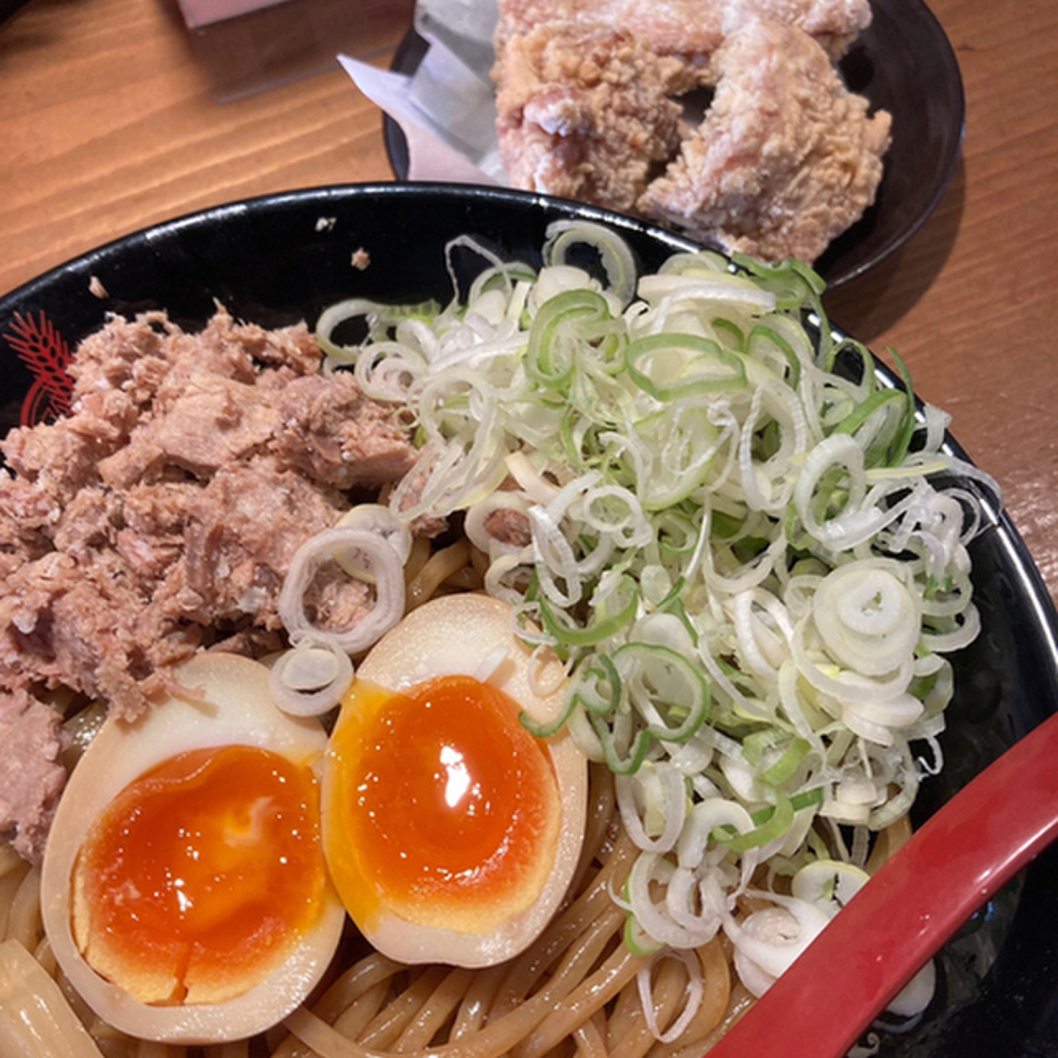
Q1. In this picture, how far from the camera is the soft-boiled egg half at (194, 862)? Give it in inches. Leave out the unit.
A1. 6.8

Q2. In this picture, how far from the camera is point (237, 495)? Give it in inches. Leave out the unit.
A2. 7.1

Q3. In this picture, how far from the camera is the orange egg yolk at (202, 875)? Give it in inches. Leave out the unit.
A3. 6.8

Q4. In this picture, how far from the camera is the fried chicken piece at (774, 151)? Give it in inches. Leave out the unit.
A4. 9.1

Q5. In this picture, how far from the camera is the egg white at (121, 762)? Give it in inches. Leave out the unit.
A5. 6.9

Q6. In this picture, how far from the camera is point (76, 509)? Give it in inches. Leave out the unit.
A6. 7.2

